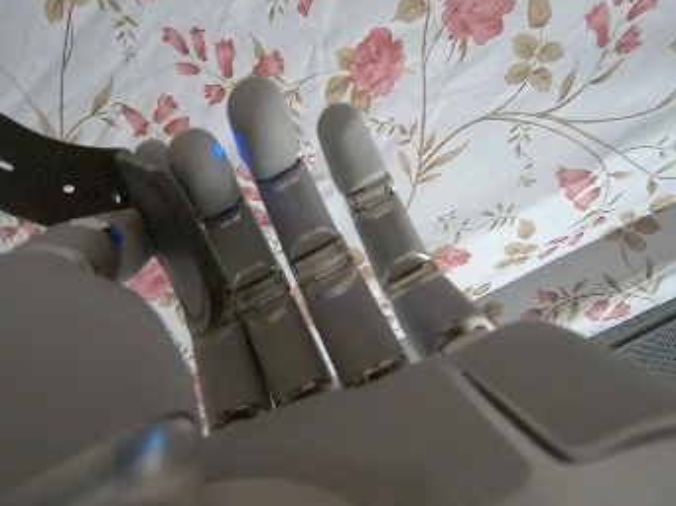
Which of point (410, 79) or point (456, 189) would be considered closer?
point (410, 79)

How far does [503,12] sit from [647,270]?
0.296 meters

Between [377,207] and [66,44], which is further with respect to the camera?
[66,44]

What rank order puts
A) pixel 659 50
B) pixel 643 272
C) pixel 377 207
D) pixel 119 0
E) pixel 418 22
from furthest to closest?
pixel 643 272, pixel 659 50, pixel 418 22, pixel 119 0, pixel 377 207

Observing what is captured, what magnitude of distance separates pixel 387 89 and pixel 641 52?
206 mm

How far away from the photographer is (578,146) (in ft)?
1.489

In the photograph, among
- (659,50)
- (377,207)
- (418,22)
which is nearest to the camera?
(377,207)

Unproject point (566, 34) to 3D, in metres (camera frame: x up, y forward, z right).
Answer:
(0.162, 0.412, 0.179)

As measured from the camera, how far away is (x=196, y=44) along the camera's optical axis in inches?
14.37

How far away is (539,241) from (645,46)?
0.556 feet

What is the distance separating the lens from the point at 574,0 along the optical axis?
402 mm

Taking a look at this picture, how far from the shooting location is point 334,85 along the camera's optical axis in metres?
0.399

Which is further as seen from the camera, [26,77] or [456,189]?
[456,189]

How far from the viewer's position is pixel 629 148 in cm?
46.1

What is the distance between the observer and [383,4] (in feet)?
1.242

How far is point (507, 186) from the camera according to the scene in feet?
1.509

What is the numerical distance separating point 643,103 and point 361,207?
0.412m

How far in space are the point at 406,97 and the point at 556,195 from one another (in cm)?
17.5

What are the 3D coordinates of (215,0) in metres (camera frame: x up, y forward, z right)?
(0.186, 0.355, -0.101)

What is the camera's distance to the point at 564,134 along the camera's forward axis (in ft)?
1.469

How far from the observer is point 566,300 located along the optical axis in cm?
53.3

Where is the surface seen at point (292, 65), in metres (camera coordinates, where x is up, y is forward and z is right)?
(0.146, 0.386, -0.042)

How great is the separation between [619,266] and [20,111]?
61.5cm
